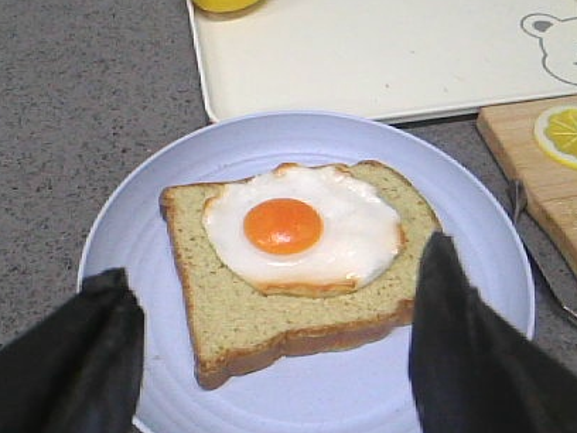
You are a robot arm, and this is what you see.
How far is pixel (185, 74) from me, looking through this camera in cm? A rough figure will do. Digits only.
Answer:
50
I'd like the distance from the camera to pixel (4, 381). (Unit: cm) A rough figure will do. Digits only.
Answer:
8
Taking pixel (62, 368) as the reference, how far behind it is pixel (243, 139) in depth in cm? A rough figure will do. Digits only.
Answer:
34
Could you work out the distance between pixel (112, 387) and pixel (243, 139) in cm? A rough figure will do. Digits only.
Answer:
33
Report the depth value at pixel (376, 16). (Unit: cm) A rough figure will do. Digits only.
Answer:
54
I'd like to know the distance between pixel (132, 60) and pixel (4, 381). (Unit: cm) A rough figure will do. Digits only.
Answer:
46
Would you say pixel (132, 60) or pixel (112, 387) is farther from the camera?
Answer:
pixel (132, 60)
